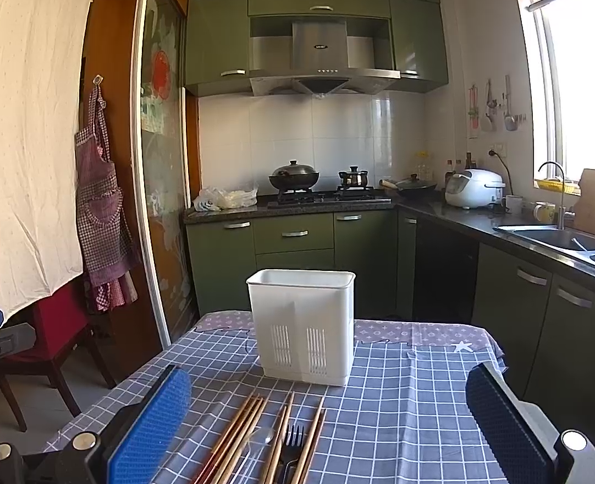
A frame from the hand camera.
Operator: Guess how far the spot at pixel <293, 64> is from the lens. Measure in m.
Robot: About 1.991 meters
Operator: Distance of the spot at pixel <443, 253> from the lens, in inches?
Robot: About 55.9 inches
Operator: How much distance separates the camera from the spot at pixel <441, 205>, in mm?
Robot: About 1742 millimeters
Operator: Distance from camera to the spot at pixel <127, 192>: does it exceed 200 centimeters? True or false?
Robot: False
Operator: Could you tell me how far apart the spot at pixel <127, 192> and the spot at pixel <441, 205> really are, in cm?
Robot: About 157.6 centimeters
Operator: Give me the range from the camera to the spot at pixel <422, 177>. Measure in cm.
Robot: About 222.3 centimeters
